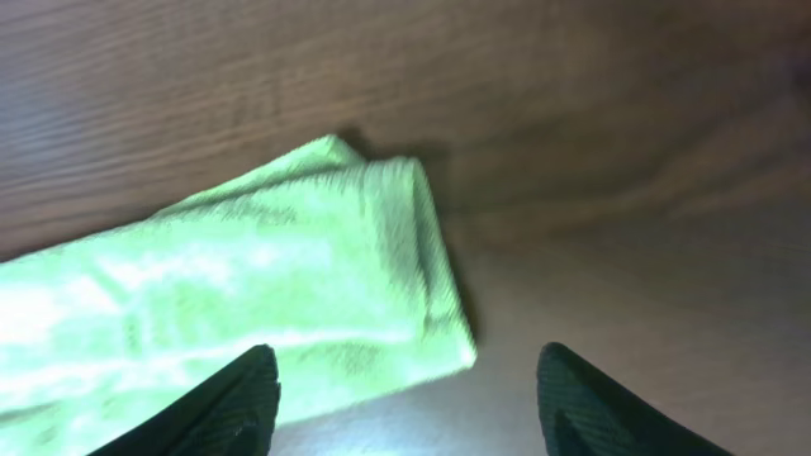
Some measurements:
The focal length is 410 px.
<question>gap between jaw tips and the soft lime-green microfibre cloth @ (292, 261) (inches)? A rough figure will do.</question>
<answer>4in</answer>
